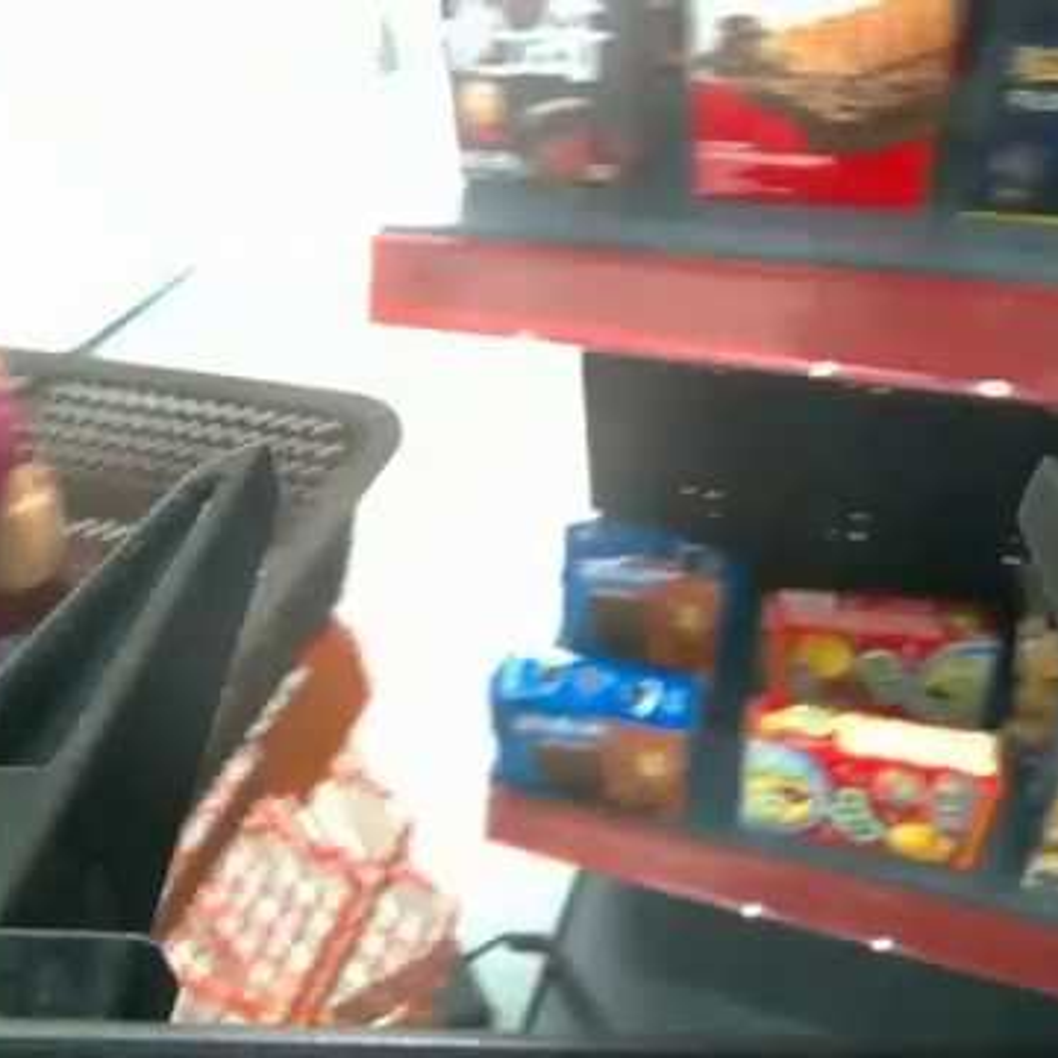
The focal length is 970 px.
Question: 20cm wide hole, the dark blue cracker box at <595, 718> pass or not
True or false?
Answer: true

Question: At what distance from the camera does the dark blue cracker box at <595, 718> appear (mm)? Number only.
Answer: 598

